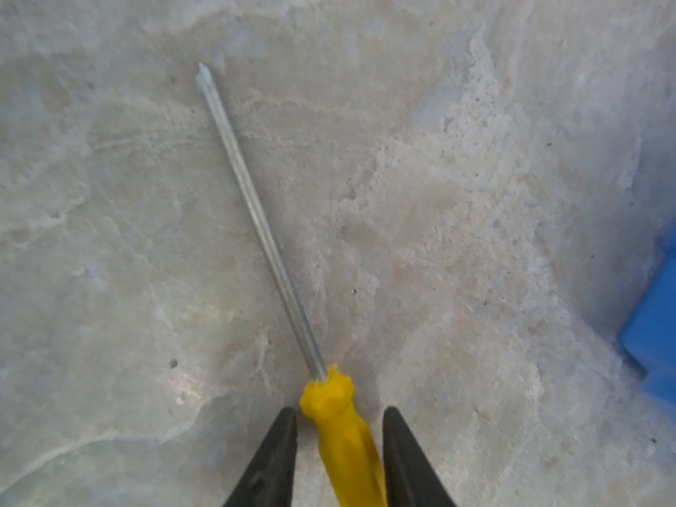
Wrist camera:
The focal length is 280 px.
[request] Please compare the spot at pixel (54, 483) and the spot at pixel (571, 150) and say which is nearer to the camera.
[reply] spot at pixel (54, 483)
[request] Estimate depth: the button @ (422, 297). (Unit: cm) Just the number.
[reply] Button not visible.
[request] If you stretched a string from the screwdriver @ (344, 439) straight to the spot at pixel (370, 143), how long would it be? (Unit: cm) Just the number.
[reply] 9.0
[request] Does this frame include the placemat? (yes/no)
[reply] No.
